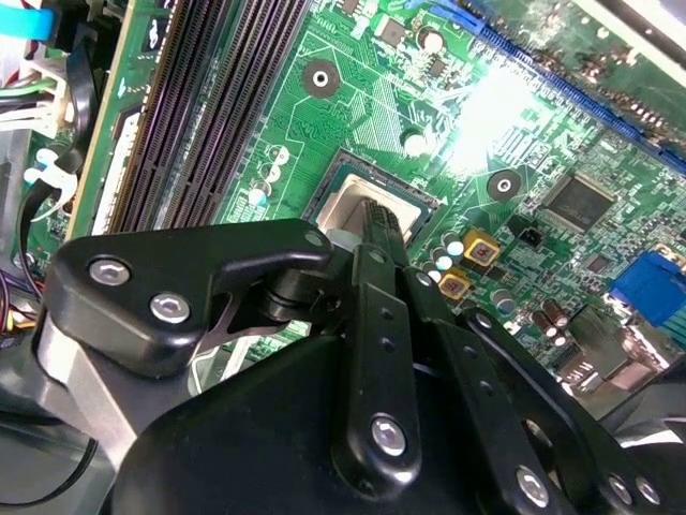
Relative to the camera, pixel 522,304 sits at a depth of 18.3 cm.
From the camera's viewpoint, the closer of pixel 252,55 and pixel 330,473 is pixel 330,473.
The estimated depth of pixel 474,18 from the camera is 11.5 cm.
